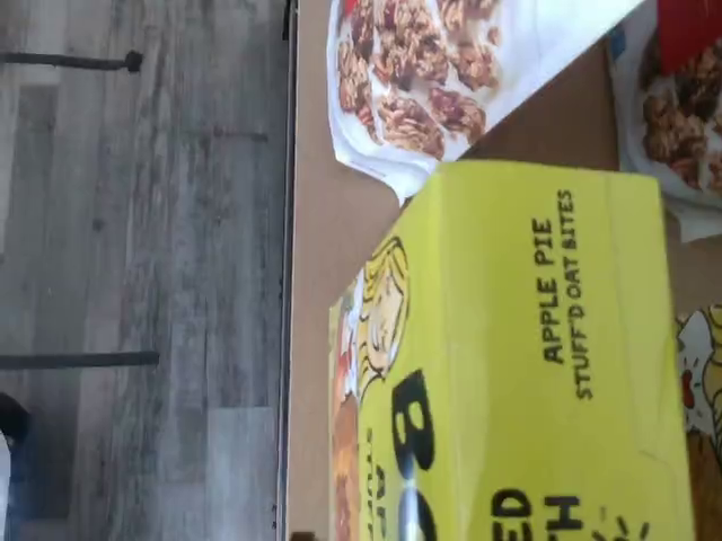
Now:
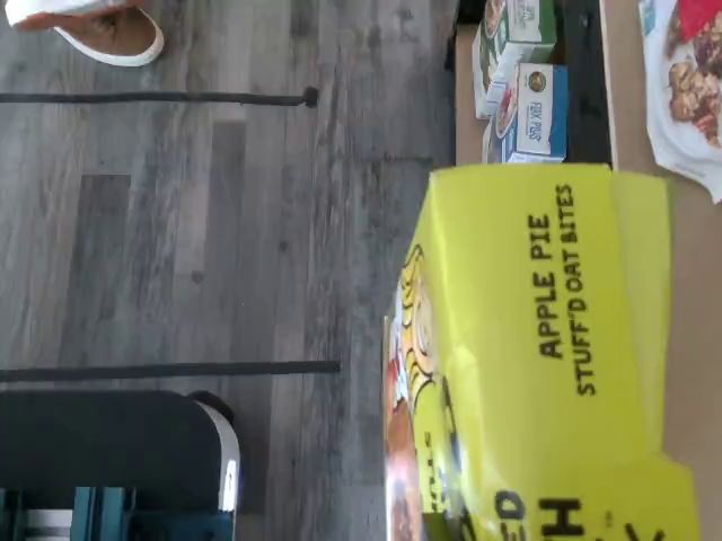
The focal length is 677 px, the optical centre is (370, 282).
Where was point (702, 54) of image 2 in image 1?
[355, 33]
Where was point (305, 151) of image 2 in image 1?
[125, 121]
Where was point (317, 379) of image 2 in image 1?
[133, 372]
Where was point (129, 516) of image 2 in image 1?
out of view
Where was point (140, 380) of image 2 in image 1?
out of view
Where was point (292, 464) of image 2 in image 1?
[101, 465]
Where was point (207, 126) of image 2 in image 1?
[12, 90]
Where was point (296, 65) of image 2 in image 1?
[118, 26]
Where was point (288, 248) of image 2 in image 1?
[103, 228]
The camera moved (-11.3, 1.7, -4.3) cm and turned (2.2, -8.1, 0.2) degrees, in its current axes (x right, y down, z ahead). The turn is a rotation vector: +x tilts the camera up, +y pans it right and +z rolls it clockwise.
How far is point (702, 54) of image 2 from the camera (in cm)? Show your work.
In image 1: (355, 33)
Lens distortion: small
Without the rotation = (355, 33) rotated by (-2.2, 8.1, -0.2) degrees = (450, 60)
Parallax in x = 450 - 702 = -252 px
Pixels from centre = 450 - 370 = 80 px
Depth = (focal length * move right - pixels from centre * move ahead) / parallax = (677 * (-11.3) - 80 * (-4.3)) / (-252) = (-7650.1 - (-344)) / (-252) = -7306.1 / (-252) = 29.0 cm
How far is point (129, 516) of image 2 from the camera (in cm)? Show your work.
In image 1: out of view, so can't triangulate
Depth by eye: about 61.1 cm
